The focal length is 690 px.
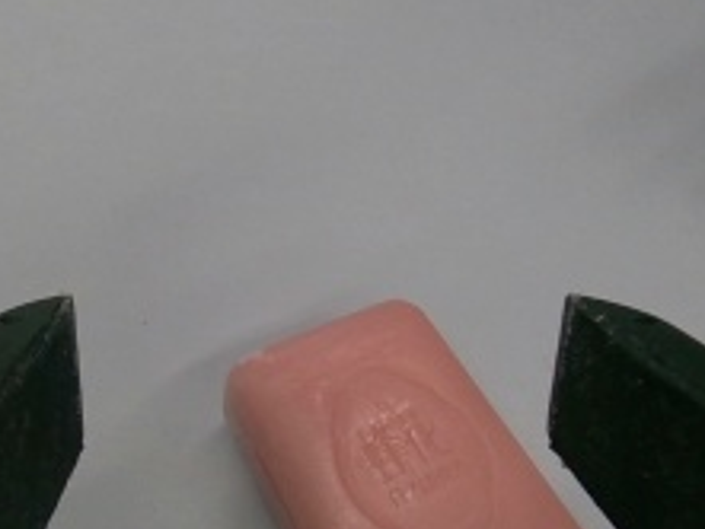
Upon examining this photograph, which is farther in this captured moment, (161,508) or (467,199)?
(467,199)

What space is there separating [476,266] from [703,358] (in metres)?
0.134

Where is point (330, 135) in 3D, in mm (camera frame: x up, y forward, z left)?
(45, 245, 9)

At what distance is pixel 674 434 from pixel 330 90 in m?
0.201

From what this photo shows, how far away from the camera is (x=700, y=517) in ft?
0.261

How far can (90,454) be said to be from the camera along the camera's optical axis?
6.34 inches

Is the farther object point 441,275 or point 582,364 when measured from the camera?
point 441,275

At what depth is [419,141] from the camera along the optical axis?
252 mm

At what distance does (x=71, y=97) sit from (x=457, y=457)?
17.9 centimetres

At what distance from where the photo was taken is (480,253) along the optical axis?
225mm

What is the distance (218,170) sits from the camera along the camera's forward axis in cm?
22.6

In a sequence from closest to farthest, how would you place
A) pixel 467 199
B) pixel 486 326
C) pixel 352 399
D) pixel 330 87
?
pixel 352 399 < pixel 486 326 < pixel 467 199 < pixel 330 87

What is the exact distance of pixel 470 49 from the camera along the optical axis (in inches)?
11.41

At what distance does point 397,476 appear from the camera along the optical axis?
0.144 m

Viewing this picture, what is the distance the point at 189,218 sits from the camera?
212 millimetres

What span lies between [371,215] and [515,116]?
78 mm

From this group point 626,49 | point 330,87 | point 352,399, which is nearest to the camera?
point 352,399

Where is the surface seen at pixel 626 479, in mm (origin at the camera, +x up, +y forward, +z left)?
(-27, 90, -33)

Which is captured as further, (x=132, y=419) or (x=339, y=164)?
(x=339, y=164)

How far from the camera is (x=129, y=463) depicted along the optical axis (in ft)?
0.530

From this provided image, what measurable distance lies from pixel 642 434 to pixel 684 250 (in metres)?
0.171

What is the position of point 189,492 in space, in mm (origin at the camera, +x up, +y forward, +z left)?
(-55, 160, 39)

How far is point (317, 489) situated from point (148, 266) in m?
0.091
